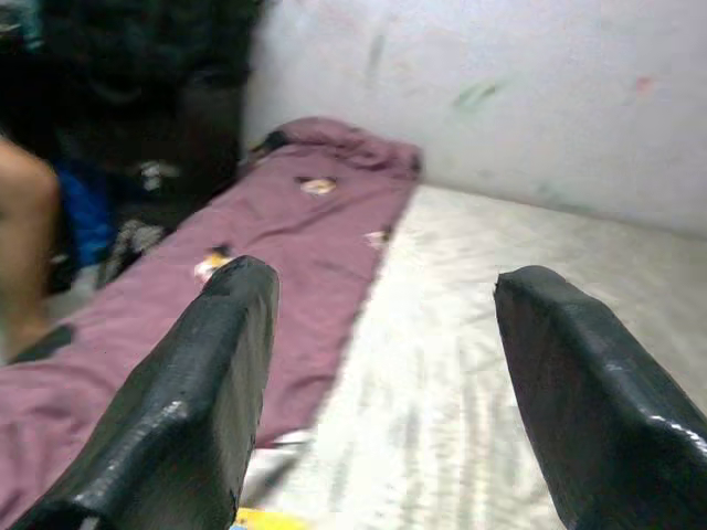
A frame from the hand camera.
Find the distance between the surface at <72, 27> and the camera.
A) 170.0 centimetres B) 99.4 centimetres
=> B) 99.4 centimetres
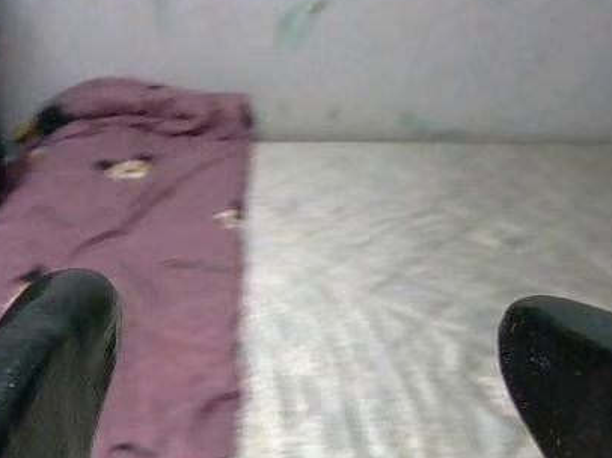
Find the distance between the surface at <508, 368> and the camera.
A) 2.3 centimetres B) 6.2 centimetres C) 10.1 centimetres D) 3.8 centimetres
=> C) 10.1 centimetres
